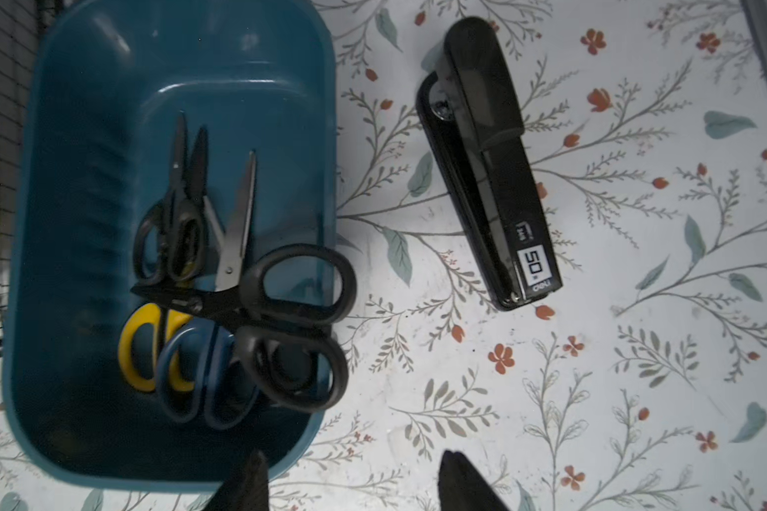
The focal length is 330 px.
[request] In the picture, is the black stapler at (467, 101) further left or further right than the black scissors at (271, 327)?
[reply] Right.
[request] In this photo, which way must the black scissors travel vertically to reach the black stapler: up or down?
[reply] Up.
